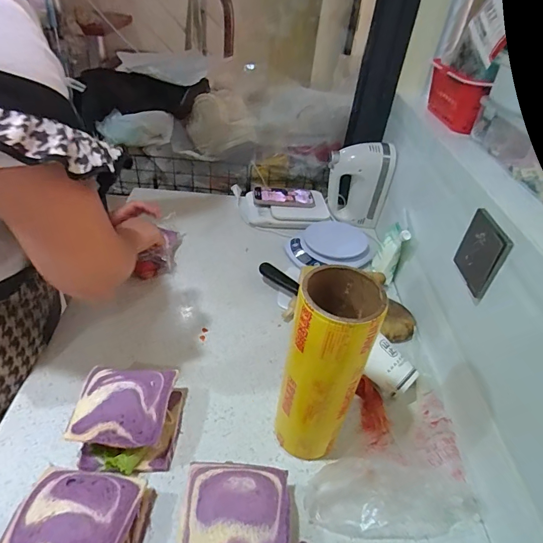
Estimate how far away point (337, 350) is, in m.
0.429
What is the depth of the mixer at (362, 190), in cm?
92.8
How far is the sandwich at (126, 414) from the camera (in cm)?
51.1
